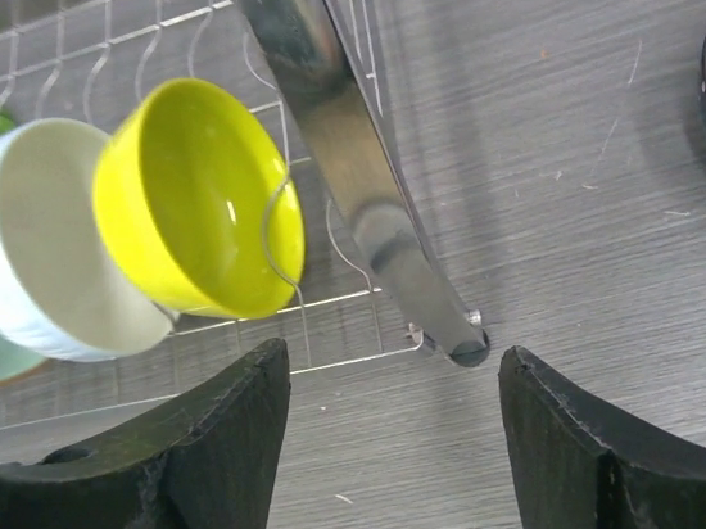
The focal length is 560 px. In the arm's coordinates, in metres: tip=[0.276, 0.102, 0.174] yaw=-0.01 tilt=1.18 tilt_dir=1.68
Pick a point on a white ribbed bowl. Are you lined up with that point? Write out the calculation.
White ribbed bowl: pixel (41, 283)
Going straight down, the gripper lands at: (478, 406)
Gap right in the picture: about -0.159 m
Gap up in the picture: about 0.041 m
Picture right, in the arm's axes = (cos(yaw), sin(yaw)) = (cos(-0.01), sin(-0.01)) = (1.000, -0.010)
Picture up, in the arm's axes = (-sin(yaw), cos(yaw)) = (0.010, 1.000)
Move = gap right * picture right + gap up * picture up = -0.159 * (1.000, -0.010) + 0.041 * (0.010, 1.000) = (-0.159, 0.043) m
Goal = tip + move = (0.276, 0.102) + (-0.159, 0.043) = (0.117, 0.145) m
Length of the move = sqrt((-0.159)^2 + 0.043^2) = 0.165 m
Lined up (within 0.02 m)? 0.165 >= 0.02, so no
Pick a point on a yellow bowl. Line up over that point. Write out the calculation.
Yellow bowl: pixel (189, 177)
Going straight down, the gripper lands at: (478, 406)
Gap right in the picture: about -0.118 m
Gap up in the picture: about 0.100 m
Picture right, in the arm's axes = (cos(yaw), sin(yaw)) = (cos(-0.01), sin(-0.01)) = (1.000, -0.010)
Picture up, in the arm's axes = (-sin(yaw), cos(yaw)) = (0.010, 1.000)
Move = gap right * picture right + gap up * picture up = -0.118 * (1.000, -0.010) + 0.100 * (0.010, 1.000) = (-0.117, 0.101) m
Goal = tip + move = (0.276, 0.102) + (-0.117, 0.101) = (0.159, 0.203) m
Length of the move = sqrt((-0.117)^2 + 0.101^2) = 0.155 m
Lined up already (within 0.02 m)? 0.155 >= 0.02, so no
